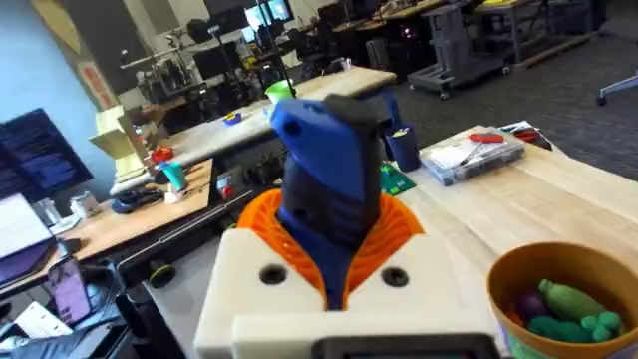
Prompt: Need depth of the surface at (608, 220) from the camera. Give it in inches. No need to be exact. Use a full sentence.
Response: The estimated depth of the surface at (608, 220) from the camera is 22 in.

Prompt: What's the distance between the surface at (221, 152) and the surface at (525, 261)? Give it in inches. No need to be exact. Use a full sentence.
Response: The vector from the surface at (221, 152) to the surface at (525, 261) has a length of 76 in.

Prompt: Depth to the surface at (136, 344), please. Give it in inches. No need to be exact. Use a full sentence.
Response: By my estimate, the surface at (136, 344) is 13 in from the camera.

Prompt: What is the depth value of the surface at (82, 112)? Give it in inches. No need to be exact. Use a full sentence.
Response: The camera sees the surface at (82, 112) at a depth of 100 in.

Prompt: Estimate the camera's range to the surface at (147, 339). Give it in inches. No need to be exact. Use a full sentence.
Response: The surface at (147, 339) sits 12 in from the camera.

